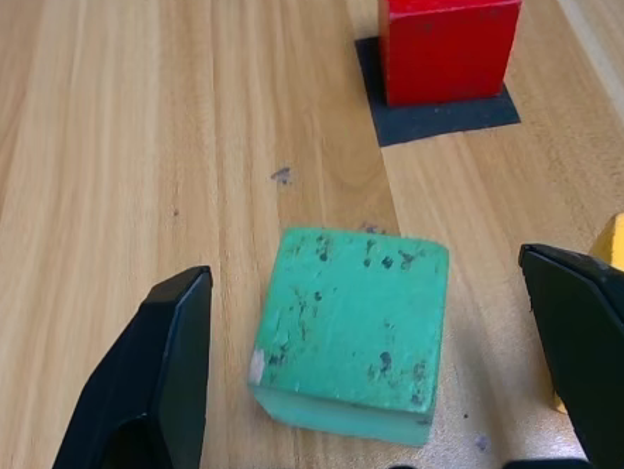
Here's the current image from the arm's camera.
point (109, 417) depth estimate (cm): 8
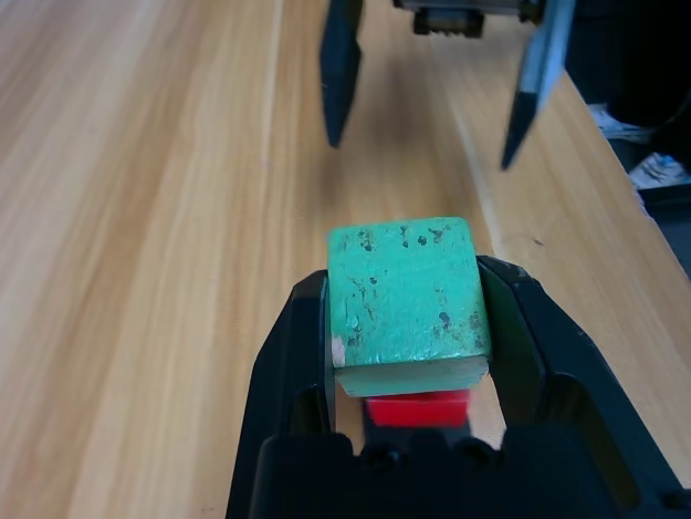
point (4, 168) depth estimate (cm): 35
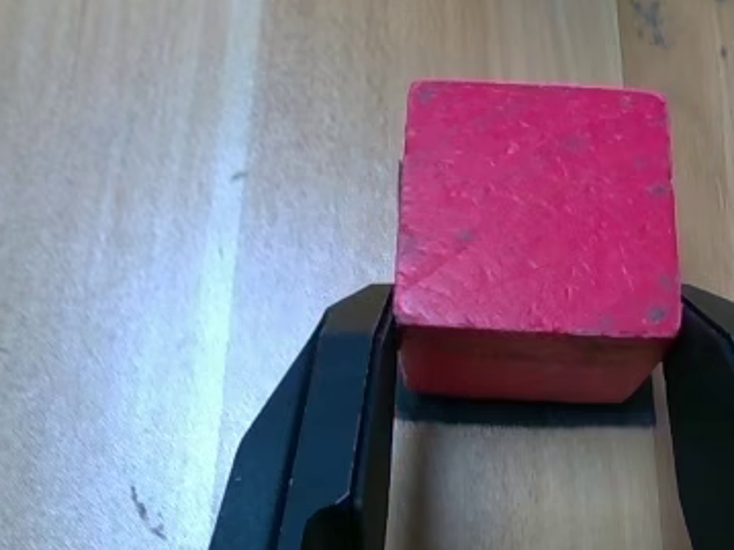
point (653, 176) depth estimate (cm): 12
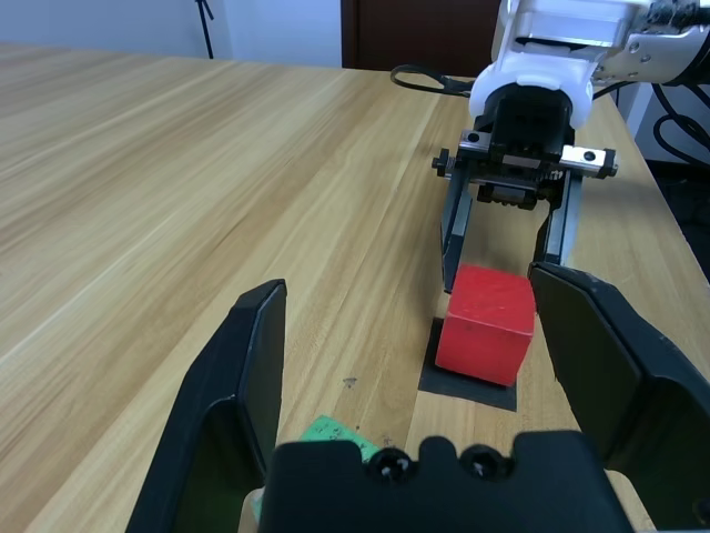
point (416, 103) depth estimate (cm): 57
